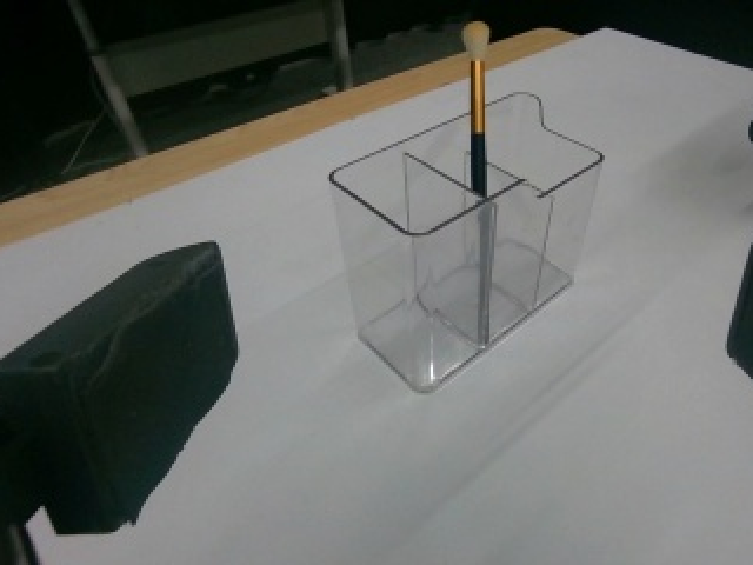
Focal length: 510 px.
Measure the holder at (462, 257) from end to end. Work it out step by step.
Physical size: about 13.4 cm
Opposite edges: (351, 293), (593, 190)
Apparent size = sqrt((593 - 351)^2 + (293 - 190)^2) = 263 px
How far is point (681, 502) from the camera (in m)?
0.217
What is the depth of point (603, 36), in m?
0.648
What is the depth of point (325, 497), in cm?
21.9
